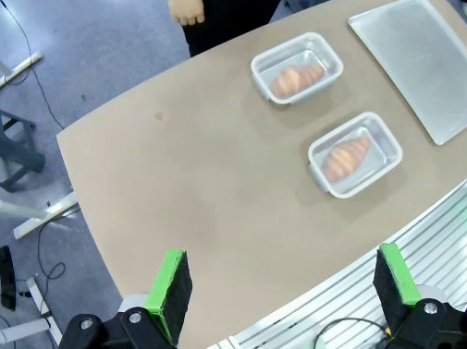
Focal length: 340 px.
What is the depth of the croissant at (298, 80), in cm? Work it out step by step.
True span ≈ 5.9 cm
Edges: (291, 67), (303, 90)
Span in pixels = sqrt((303 - 291)^2 + (90 - 67)^2) = 26 px
Distance = focal length * true span / span in pixels = 340 * 5.9 / 26 = 77.2 cm
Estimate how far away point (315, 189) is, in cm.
71.9
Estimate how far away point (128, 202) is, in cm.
67.0
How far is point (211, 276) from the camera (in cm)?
65.2
